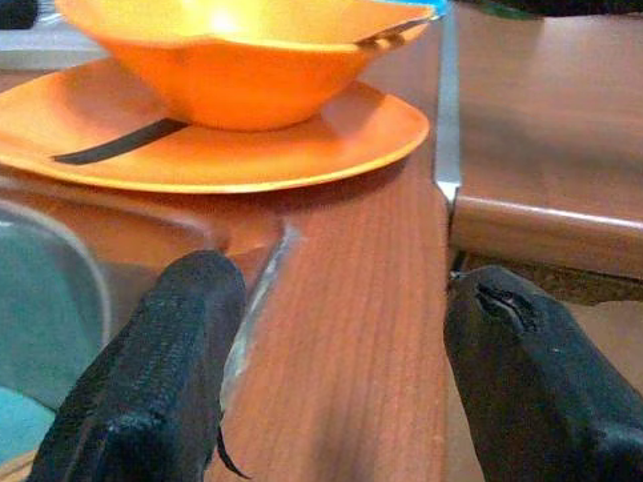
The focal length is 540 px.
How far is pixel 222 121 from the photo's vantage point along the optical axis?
0.278 meters

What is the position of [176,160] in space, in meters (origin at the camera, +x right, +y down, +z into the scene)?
(-0.071, -0.039, 0.257)

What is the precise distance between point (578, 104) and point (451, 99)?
0.310 ft

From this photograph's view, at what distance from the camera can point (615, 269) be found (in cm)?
28.0

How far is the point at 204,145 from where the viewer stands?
27.4cm

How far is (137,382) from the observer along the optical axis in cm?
6.2

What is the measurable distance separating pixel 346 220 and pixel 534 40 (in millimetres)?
419

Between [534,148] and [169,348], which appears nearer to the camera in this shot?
[169,348]

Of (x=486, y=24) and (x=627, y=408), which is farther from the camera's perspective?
(x=486, y=24)

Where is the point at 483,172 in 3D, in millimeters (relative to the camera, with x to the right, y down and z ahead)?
(88, -37, 295)

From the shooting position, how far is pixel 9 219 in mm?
228

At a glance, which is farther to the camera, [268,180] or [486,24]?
[486,24]

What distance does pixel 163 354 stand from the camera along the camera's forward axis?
0.218ft

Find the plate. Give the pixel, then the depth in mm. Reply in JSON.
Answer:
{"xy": [197, 144], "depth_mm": 274}

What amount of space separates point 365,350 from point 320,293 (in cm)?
3.1

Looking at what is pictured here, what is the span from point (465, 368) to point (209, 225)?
15.0cm

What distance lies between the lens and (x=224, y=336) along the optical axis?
8.8 centimetres

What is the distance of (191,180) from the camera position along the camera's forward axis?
233 millimetres
